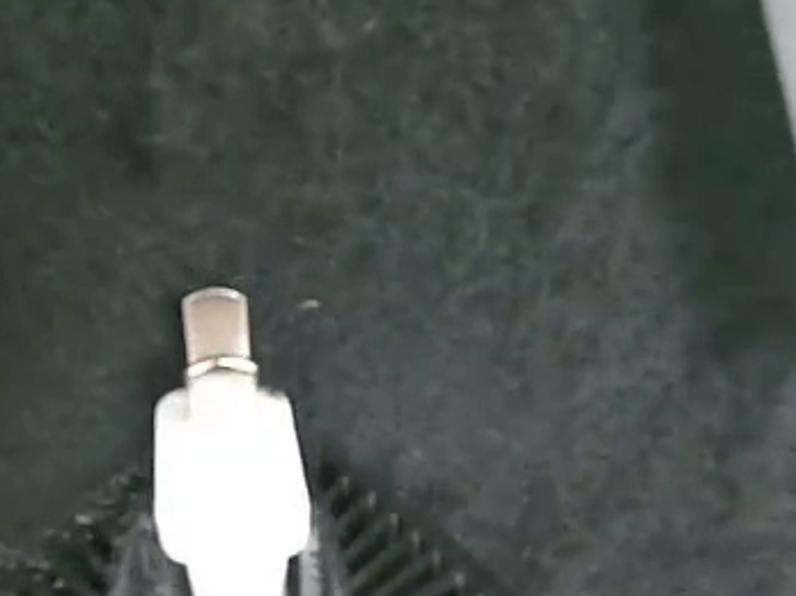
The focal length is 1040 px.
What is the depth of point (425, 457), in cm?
11.7
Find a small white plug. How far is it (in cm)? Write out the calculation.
Location: (235, 510)
Opposite edges: (154, 506), (310, 506)
Size in pixels = 310 - 154 = 156 px
True size ~ 1.7 cm
Distance from the camera = focal length * true size / size in pixels = 1040 * 1.7 / 156 = 11.3 cm
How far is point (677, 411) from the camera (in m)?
0.113
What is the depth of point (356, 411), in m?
0.114
